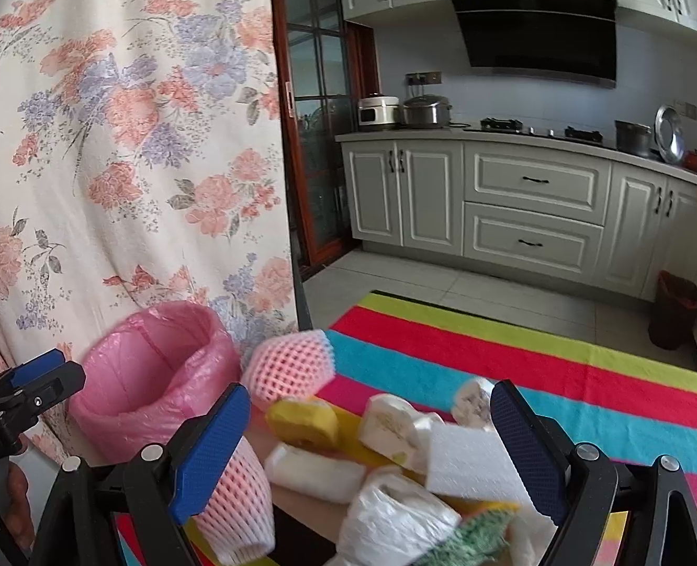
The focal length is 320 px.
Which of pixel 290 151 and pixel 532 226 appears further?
pixel 290 151

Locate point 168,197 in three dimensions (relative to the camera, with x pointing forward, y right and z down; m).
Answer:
(0.470, -0.303, -0.146)

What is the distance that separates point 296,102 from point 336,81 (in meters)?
0.414

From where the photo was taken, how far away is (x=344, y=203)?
2.301 meters

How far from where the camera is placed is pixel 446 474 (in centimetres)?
18.4

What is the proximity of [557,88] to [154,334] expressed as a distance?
2.137 metres

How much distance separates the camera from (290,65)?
1.524 metres

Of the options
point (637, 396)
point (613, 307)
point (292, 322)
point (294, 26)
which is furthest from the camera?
point (294, 26)

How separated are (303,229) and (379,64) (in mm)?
1366

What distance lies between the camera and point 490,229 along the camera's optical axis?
1.544 m

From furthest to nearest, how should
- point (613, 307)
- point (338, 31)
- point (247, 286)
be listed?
point (338, 31), point (613, 307), point (247, 286)

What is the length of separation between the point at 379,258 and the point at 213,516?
1.948 metres

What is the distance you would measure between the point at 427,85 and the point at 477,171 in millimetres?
885

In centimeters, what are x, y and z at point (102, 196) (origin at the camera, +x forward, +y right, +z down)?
(36.2, -36.4, -13.1)

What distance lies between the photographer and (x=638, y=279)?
3.617ft

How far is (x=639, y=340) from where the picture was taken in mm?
1034

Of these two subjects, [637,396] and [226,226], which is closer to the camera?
[637,396]

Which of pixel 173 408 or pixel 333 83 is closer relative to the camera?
pixel 173 408

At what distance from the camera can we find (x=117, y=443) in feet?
0.828

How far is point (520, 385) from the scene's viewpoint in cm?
31.6

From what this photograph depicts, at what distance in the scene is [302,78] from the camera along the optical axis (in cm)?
173.0

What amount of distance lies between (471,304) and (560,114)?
1277 millimetres

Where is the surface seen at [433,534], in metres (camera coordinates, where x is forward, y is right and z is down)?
(0.160, 0.054, 0.166)
